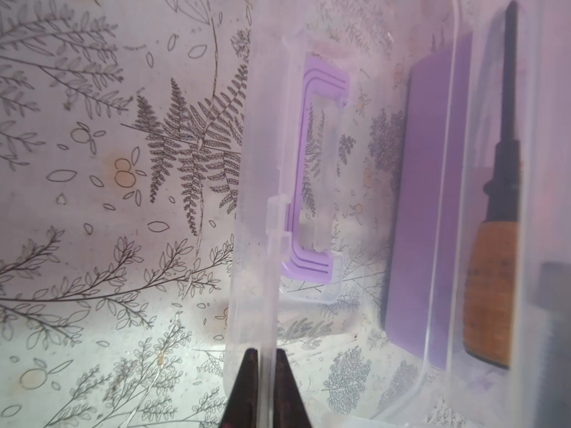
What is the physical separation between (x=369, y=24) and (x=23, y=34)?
0.710 ft

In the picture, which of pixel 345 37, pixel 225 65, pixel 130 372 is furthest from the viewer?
pixel 345 37

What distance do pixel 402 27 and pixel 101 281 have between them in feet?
0.946

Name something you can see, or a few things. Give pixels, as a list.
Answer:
- clear lid (263,111)

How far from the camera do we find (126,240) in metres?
0.117

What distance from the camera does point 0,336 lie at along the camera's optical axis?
0.091 metres

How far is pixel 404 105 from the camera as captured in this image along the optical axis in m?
0.237

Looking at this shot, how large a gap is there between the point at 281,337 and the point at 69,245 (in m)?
0.139

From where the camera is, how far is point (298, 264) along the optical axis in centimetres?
17.0

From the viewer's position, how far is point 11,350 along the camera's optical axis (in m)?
0.093

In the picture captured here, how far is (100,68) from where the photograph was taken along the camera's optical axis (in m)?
0.109

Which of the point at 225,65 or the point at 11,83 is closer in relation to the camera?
the point at 11,83

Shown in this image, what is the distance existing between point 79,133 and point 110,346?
0.328 ft

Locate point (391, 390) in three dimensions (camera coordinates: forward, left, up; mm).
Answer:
(256, -110, -175)

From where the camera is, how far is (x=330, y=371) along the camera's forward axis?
0.204 meters

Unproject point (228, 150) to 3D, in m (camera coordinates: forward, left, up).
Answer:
(0.145, 0.036, 0.036)

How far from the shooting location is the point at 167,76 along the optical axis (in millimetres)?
125

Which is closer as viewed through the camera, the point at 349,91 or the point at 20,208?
the point at 20,208
